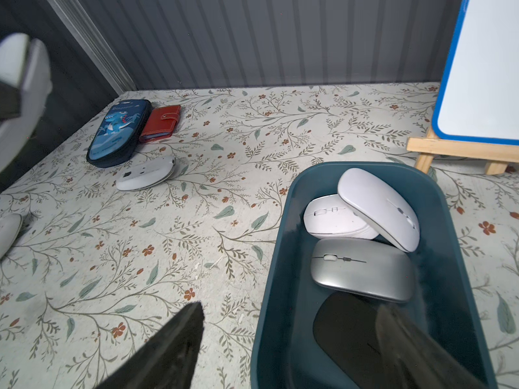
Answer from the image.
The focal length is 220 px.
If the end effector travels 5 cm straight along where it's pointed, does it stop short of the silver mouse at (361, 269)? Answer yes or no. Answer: Yes
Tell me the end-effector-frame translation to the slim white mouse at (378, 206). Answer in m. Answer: Right: 0.092 m, down: 0.033 m, forward: 0.146 m
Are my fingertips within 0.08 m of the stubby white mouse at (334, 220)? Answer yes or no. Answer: No
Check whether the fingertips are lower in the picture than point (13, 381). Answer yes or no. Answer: No
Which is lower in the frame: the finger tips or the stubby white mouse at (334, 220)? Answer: The finger tips
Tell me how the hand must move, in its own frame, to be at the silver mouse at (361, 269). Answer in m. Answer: Right: 0.072 m, down: 0.085 m, forward: 0.110 m
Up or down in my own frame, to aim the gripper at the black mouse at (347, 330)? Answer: Down
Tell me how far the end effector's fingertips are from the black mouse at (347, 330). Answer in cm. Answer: 14.8 cm
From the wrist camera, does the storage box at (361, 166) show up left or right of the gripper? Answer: Right
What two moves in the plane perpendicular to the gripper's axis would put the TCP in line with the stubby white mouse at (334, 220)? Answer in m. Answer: Right: 0.050 m, down: 0.062 m
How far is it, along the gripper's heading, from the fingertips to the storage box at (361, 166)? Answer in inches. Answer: 7.6 in
